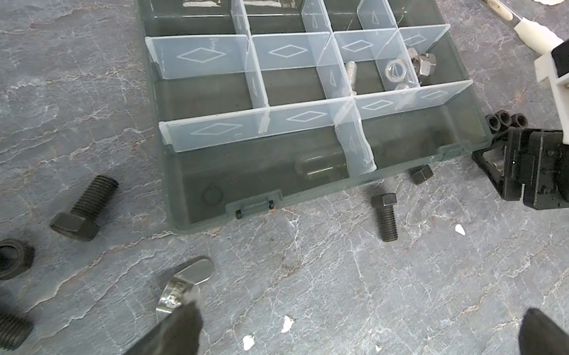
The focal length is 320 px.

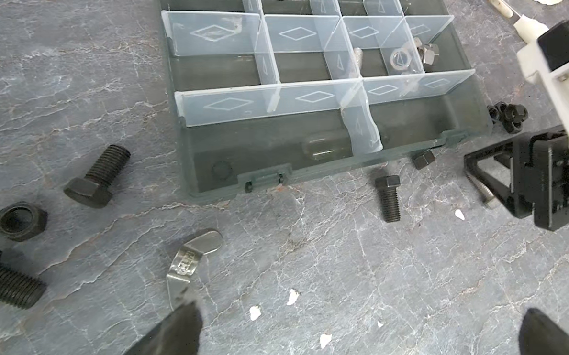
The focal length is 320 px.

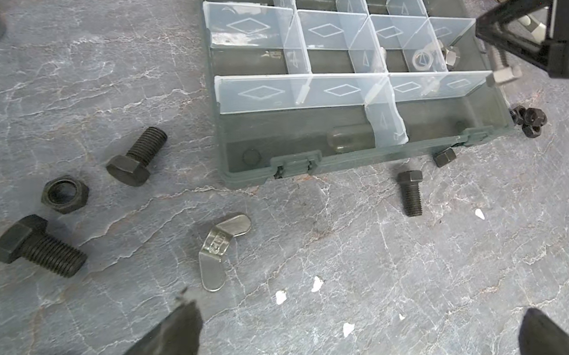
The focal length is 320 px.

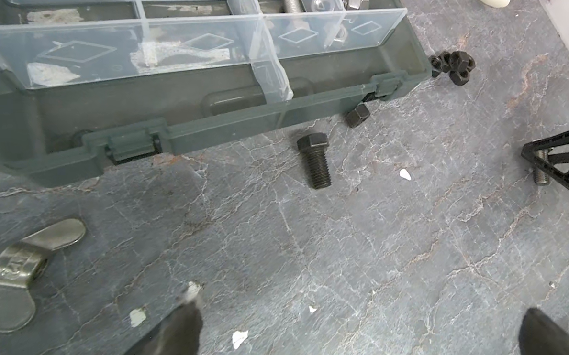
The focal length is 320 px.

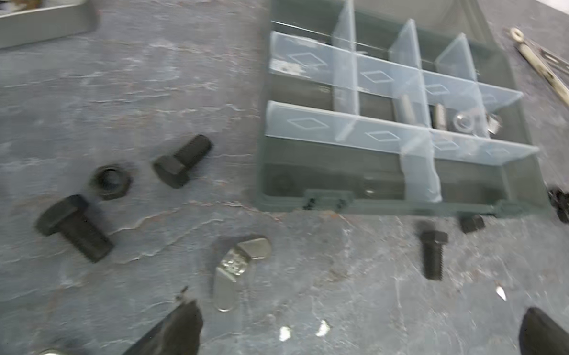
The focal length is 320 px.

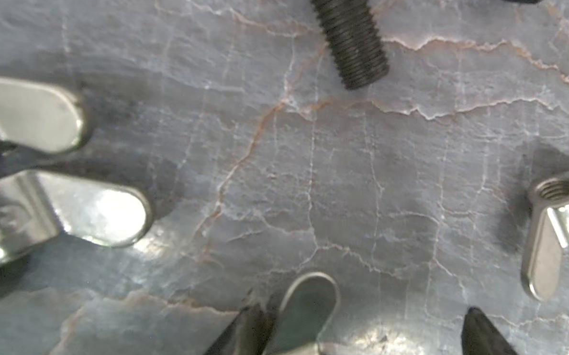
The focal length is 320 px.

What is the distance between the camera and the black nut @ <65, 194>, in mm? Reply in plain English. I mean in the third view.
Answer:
I'd estimate 259 millimeters.
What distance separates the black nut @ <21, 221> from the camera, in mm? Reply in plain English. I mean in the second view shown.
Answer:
Around 256 millimeters.
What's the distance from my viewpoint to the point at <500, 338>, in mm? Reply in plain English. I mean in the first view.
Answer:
I'd estimate 291 millimeters.
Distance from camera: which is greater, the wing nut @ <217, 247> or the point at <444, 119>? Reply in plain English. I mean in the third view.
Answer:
The point at <444, 119> is deeper.
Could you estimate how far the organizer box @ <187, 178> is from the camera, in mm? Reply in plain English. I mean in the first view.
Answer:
About 283 millimeters.
